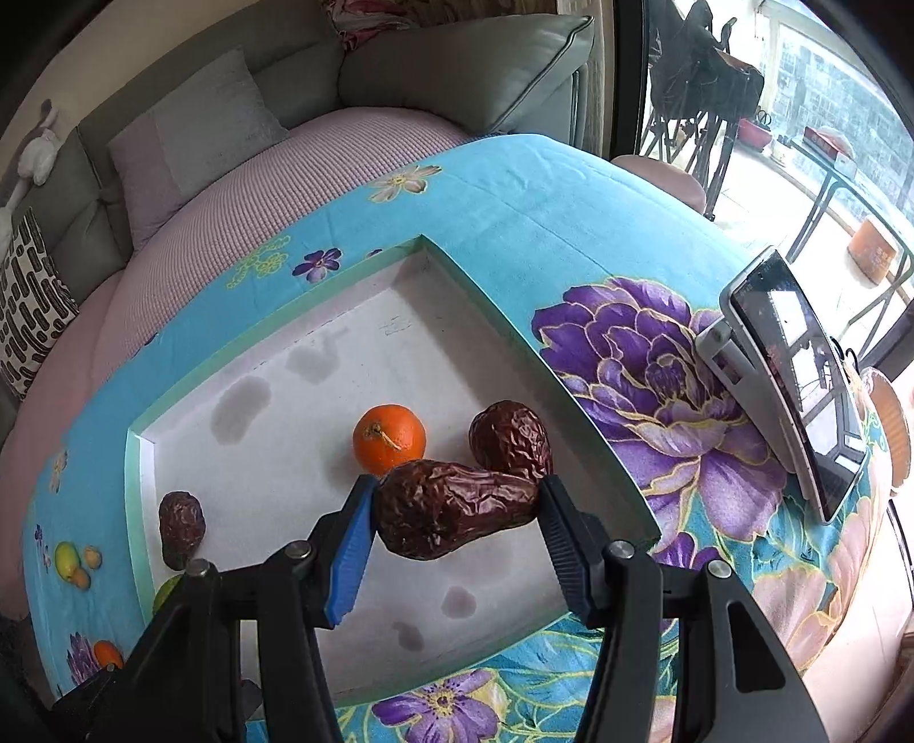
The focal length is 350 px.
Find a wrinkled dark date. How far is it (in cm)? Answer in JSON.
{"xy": [509, 439], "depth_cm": 14.8}
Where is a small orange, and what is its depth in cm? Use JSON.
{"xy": [388, 437], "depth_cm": 15.7}
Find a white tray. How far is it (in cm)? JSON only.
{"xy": [258, 442], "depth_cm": 20.2}
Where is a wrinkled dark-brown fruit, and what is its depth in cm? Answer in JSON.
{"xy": [429, 506], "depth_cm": 10.1}
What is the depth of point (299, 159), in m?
0.410
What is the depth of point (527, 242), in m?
0.243
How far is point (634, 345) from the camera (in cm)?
19.0
